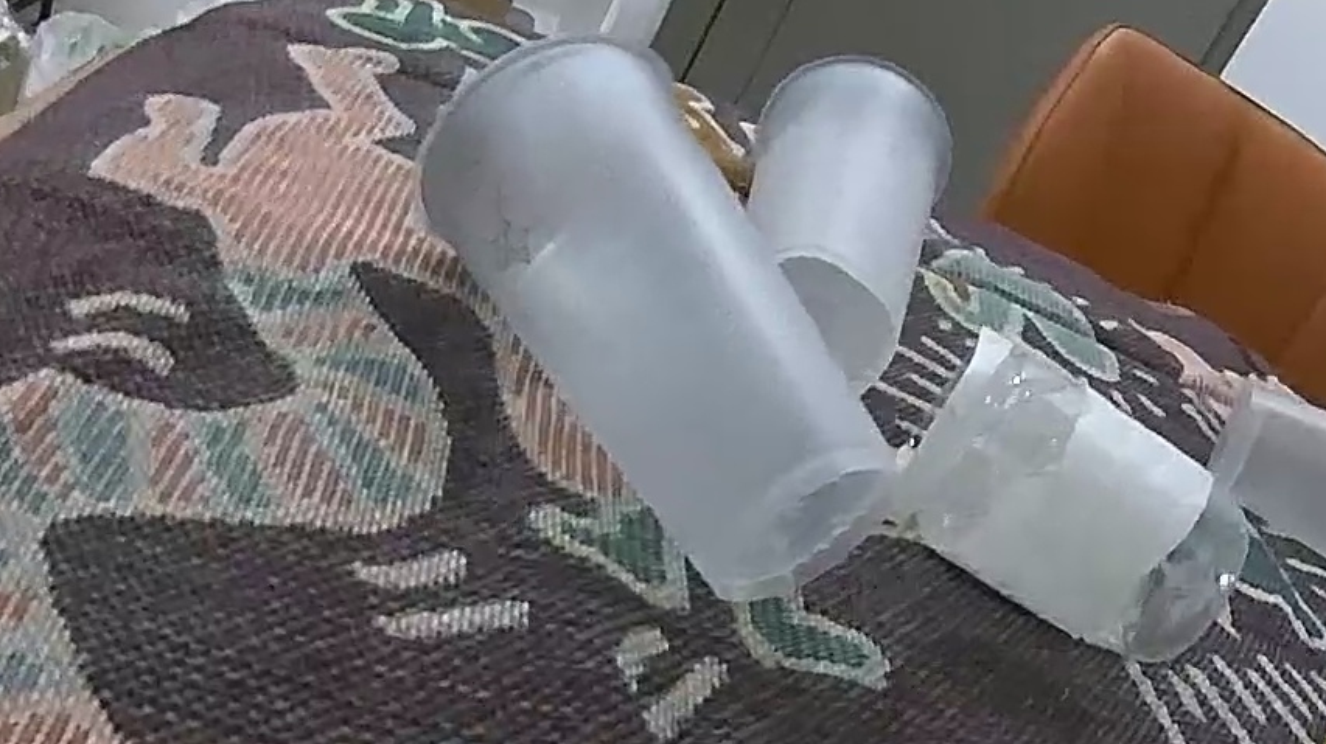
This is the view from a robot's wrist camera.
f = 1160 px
The tall frosted cup at [566, 180] or the patterned cloth: which one is nearer the camera?
[A] the tall frosted cup
[B] the patterned cloth
B
More than 100 mm wide: is that true of the tall frosted cup at [566, 180]?
[A] No
[B] Yes
A
Distance between the tall frosted cup at [566, 180] and the patterned cloth at [143, 490] please
[A] 14 mm
[B] 30 mm
[C] 131 mm
[D] 62 mm
C
